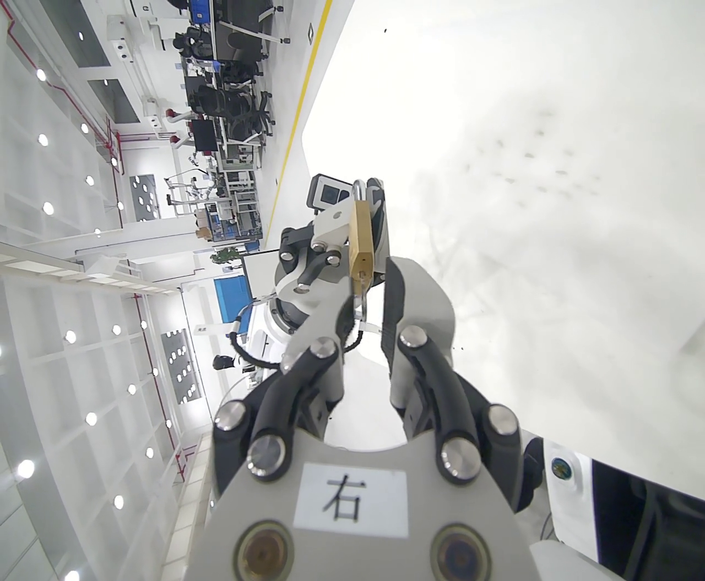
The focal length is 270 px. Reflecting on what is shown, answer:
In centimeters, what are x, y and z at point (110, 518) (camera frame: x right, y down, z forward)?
(-346.8, 324.8, 310.1)

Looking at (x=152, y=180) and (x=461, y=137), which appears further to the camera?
(x=152, y=180)

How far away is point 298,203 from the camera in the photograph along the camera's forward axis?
3.335 metres

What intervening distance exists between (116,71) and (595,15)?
23.616 ft

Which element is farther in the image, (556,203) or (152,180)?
(152,180)

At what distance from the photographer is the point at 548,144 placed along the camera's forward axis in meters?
0.195

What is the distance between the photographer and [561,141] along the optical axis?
187 mm

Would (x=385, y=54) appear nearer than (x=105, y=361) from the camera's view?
Yes

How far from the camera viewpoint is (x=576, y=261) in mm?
200

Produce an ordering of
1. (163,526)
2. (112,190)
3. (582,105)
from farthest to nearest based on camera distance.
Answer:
1. (112,190)
2. (163,526)
3. (582,105)

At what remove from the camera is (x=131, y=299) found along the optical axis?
17.228 ft

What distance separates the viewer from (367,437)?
3.158 metres

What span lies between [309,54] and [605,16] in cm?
281.8

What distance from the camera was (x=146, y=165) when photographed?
5.426m

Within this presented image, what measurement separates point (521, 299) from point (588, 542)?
78.8 cm

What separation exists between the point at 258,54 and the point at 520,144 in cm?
449.2

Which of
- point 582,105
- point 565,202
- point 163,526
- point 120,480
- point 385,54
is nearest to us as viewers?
point 582,105

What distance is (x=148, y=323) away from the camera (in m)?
5.363

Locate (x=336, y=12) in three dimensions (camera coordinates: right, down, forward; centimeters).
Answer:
(-18.7, -184.4, 170.3)

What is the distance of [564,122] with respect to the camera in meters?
0.182

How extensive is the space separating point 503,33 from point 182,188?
682.4 centimetres

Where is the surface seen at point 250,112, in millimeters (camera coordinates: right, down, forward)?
(-1652, -2483, 3752)

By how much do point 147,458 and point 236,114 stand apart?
6.133 meters
